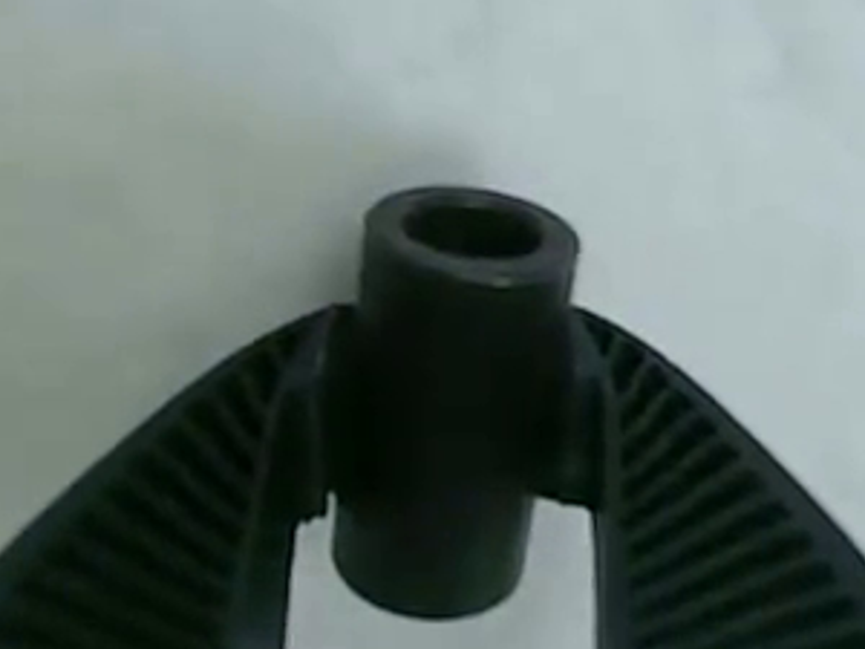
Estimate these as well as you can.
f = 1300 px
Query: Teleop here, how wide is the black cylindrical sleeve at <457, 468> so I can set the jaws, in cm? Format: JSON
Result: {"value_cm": 1.9}
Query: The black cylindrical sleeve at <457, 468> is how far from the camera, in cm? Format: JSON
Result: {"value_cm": 11.5}
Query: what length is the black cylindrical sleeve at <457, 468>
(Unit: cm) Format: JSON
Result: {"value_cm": 4.0}
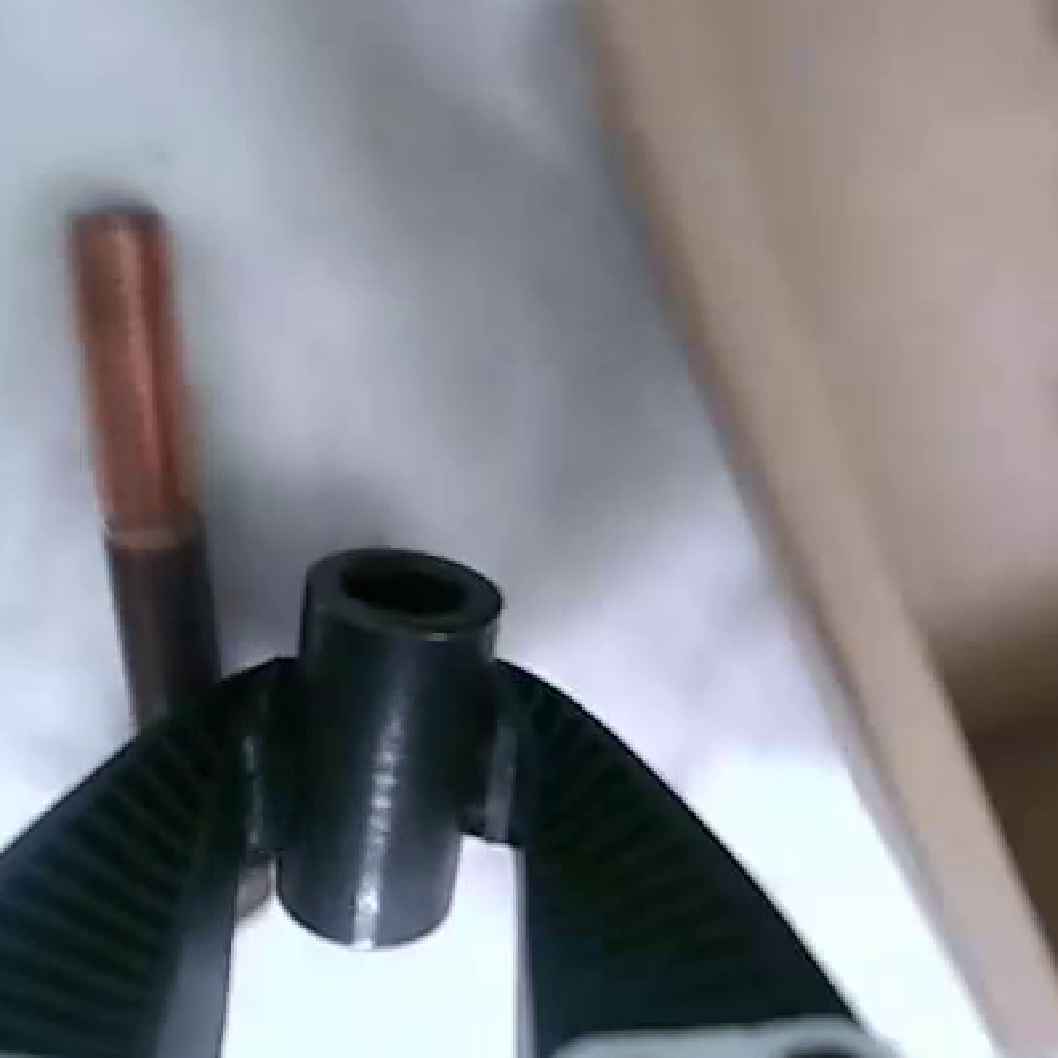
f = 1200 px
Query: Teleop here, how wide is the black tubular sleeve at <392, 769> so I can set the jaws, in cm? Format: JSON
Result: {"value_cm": 1.9}
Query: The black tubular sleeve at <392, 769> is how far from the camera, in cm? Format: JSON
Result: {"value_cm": 11.3}
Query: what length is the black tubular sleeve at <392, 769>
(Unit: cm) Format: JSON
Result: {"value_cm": 4.0}
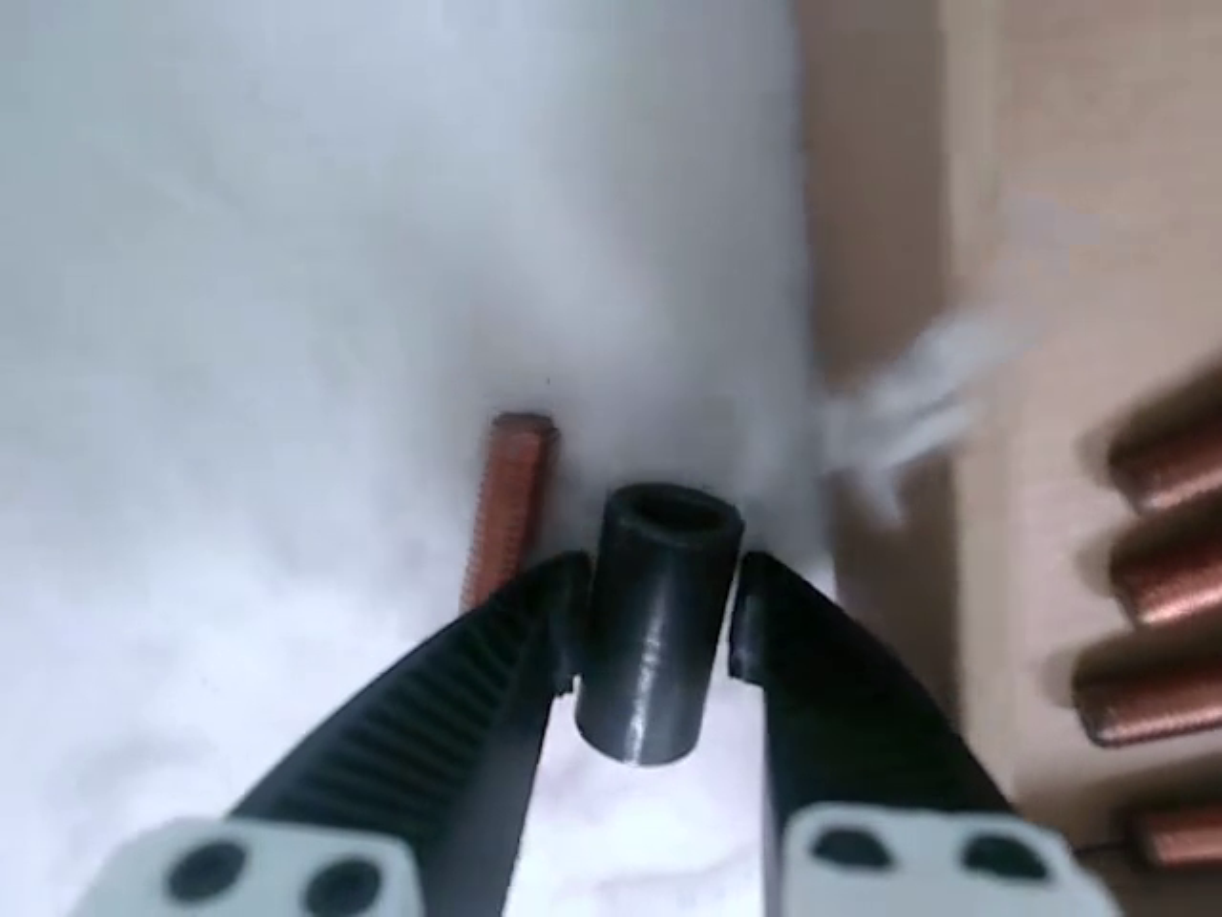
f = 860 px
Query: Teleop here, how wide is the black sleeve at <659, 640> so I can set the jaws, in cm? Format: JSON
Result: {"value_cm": 1.8}
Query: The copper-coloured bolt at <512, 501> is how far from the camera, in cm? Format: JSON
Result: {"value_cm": 11.5}
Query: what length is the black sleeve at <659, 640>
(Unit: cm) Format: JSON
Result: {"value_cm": 4.0}
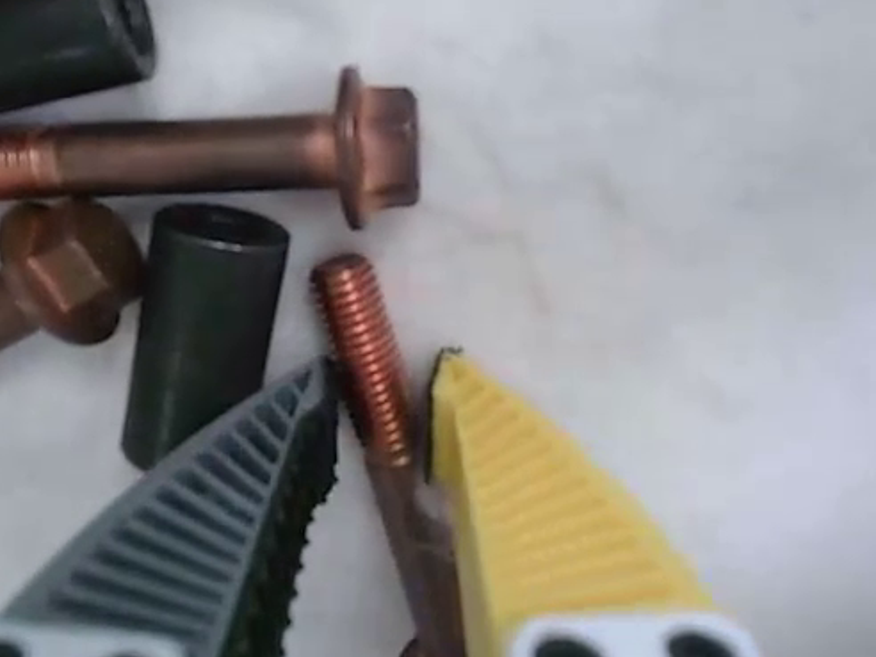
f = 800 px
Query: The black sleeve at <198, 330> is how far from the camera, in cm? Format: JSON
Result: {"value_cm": 10.2}
